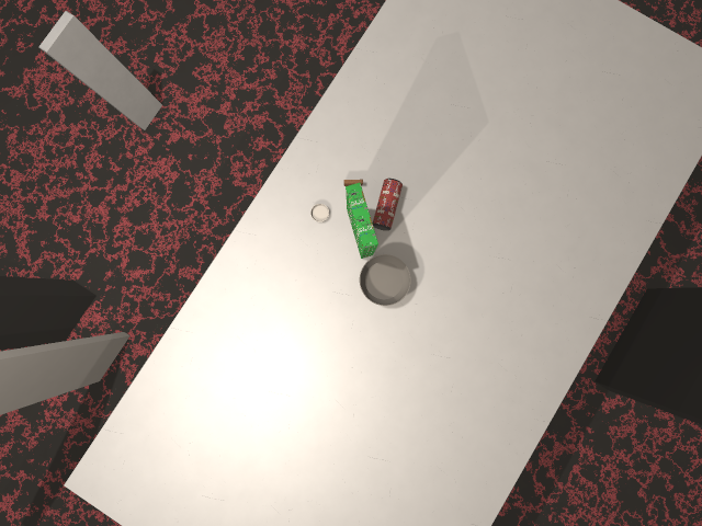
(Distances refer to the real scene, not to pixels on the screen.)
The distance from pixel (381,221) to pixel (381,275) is 15 centimeters.
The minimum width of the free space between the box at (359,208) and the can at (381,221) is 2 centimeters.
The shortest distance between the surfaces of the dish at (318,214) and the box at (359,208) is 5 centimeters.
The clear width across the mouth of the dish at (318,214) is 5 centimeters.
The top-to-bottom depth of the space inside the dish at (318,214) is 1 centimeter.
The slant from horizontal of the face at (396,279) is 2°.
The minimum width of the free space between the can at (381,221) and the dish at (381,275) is 7 centimeters.
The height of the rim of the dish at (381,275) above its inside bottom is 4 centimeters.
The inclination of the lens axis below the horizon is 85°.
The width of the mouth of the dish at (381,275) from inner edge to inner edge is 13 centimeters.
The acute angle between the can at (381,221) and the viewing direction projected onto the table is 16°.
